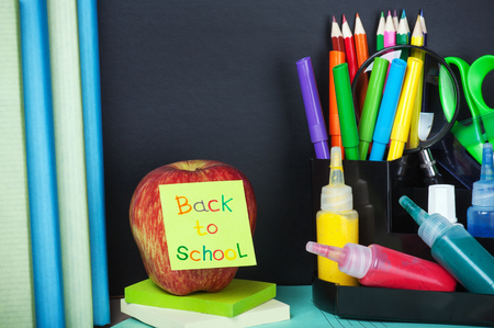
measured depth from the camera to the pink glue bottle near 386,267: 359 millimetres
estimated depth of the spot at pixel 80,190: 376 millimetres
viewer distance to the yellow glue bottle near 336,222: 383 millimetres
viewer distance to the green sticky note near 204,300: 372 millimetres
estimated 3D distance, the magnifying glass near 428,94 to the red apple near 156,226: 224 millimetres
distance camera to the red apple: 374 millimetres
